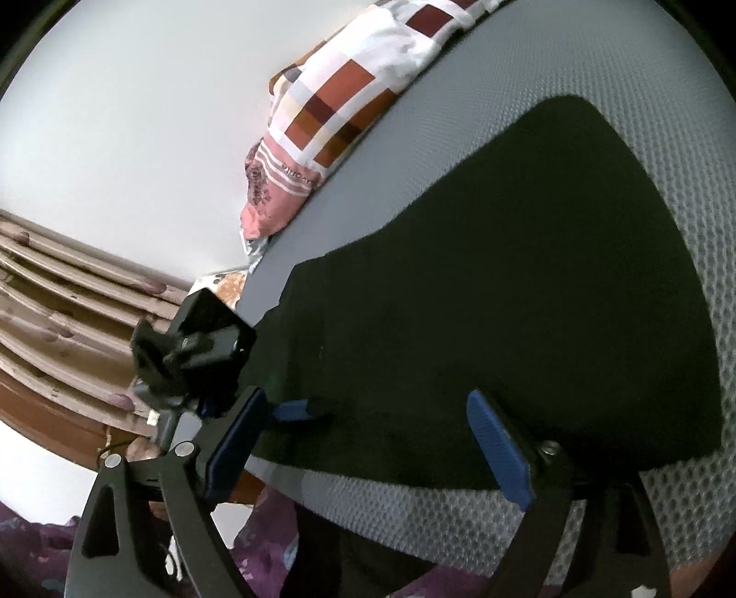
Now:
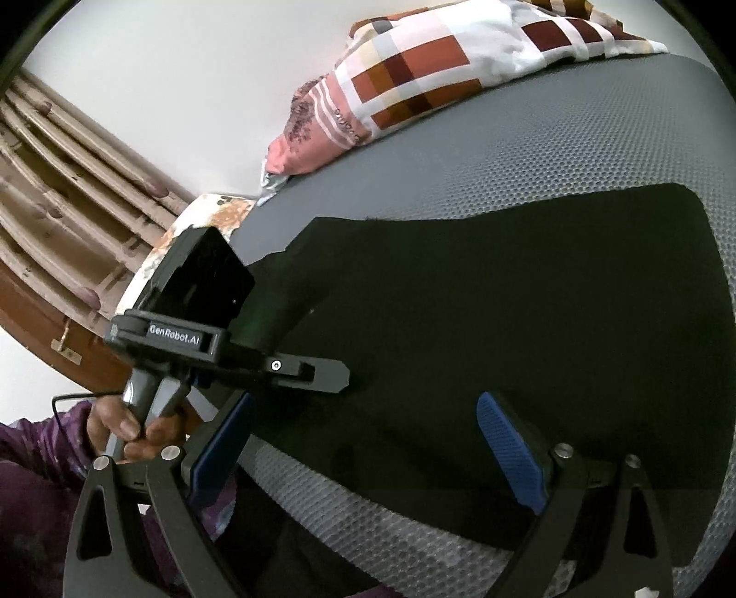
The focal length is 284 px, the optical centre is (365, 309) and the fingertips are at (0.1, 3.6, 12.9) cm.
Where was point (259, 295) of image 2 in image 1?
[270, 351]
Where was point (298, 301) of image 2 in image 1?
[302, 346]
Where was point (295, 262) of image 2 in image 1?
[288, 311]
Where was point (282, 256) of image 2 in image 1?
[278, 310]
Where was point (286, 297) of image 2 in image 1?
[289, 344]
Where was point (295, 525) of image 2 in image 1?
[349, 537]
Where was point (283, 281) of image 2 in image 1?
[284, 332]
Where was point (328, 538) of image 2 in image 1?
[381, 537]
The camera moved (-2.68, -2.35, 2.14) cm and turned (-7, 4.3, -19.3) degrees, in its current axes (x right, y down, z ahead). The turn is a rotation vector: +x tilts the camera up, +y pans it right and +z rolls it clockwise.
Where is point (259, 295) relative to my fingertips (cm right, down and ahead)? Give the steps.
Match in image 1: (270, 351)
Lens distortion: small
Corrected for the turn = (270, 351) rotated by (7, -4.3, 19.3) degrees = (243, 279)
Disparity in x = 243 − 259 = -16 px
Pixels from centre = 243 − 365 = -122 px
Depth = (focal length × move right − pixels from centre × move ahead) ÷ disparity = (284 × (-2.68) − (-122) × 2.14) ÷ (-16) = (-761.12 − (-261.08)) ÷ (-16) = -500.04 ÷ (-16) = 31.3 cm
Right of the camera ≈ -12.3 cm
Down from the camera ≈ -1.7 cm
Offset = (right, down, depth) − fingertips = (-12.3, -1.7, 31.3) − (0.1, 3.6, 12.9) = (-12.4, -5.3, 18.4) cm
If I closed now, would that point be between the fingertips? no
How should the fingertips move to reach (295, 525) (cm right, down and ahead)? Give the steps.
Match in image 1: (349, 537)
Lens distortion: too large to triangulate
Estimated depth ≈ 14.9 cm
Right of the camera ≈ -4.8 cm
Down from the camera ≈ 14.8 cm
Offset = (right, down, depth) − fingertips = (-4.8, 14.8, 14.9) − (0.1, 3.6, 12.9) = (-4.9, 11.2, 2.0) cm
If I closed now, would that point be between the fingertips? no
